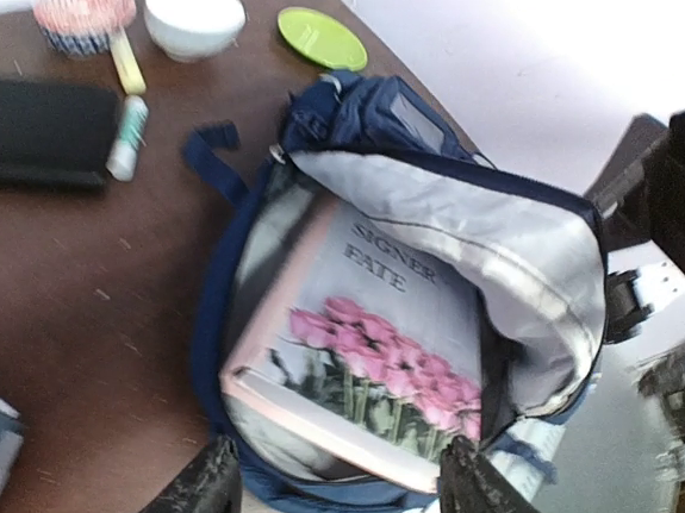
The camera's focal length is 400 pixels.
Q1. If the robot turned its wrist camera as little as possible so that the white bowl at pixel (192, 35) just slipped out of view, would it turn right or left?
A1. right

Q2. Poking the white bowl at pixel (192, 35) so it moves away from the image's vertical centre line: left or right side?
A2. right

